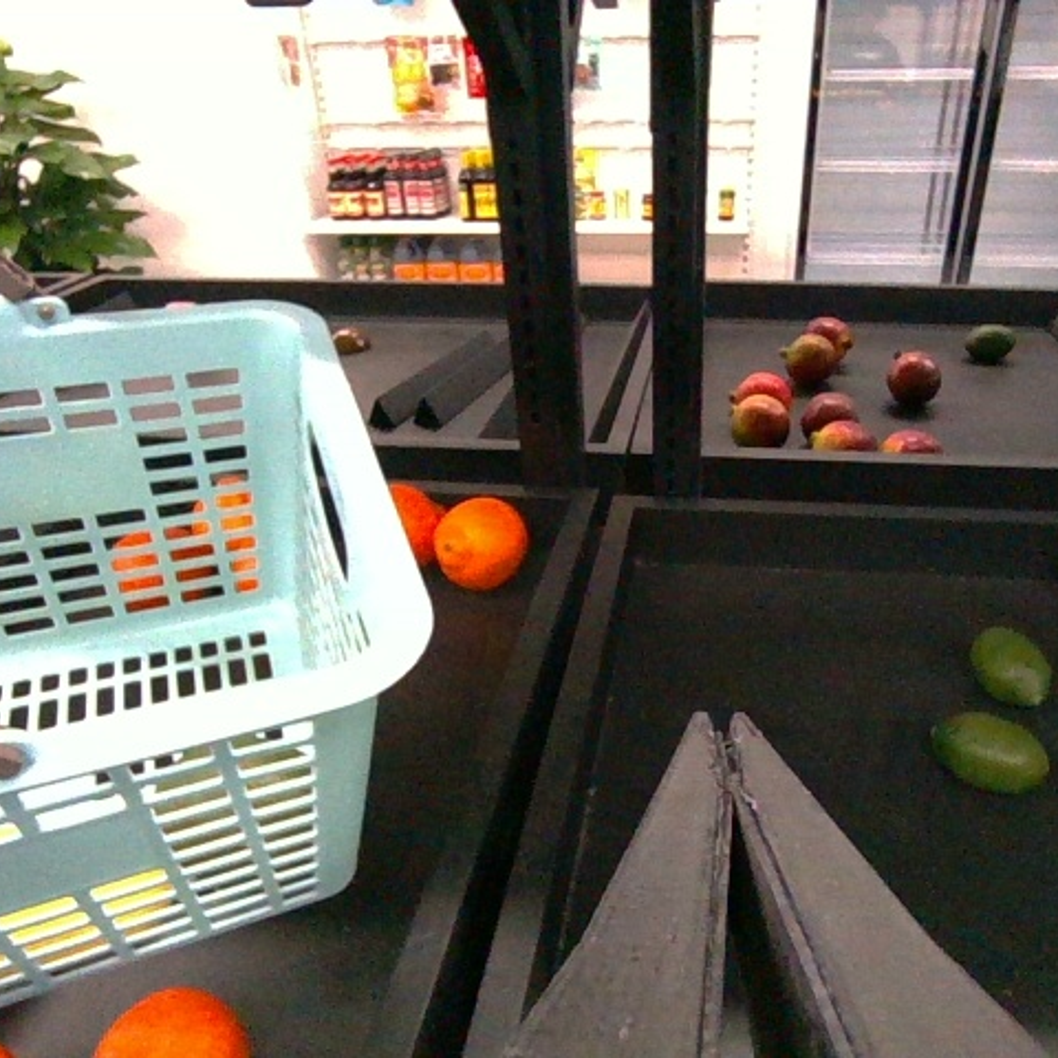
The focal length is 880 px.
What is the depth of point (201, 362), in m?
0.44
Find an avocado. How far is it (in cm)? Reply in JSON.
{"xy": [990, 750], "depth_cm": 65.6}
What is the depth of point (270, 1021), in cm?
8.2
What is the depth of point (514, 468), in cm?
101.3
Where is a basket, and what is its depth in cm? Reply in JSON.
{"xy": [153, 622], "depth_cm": 50.1}
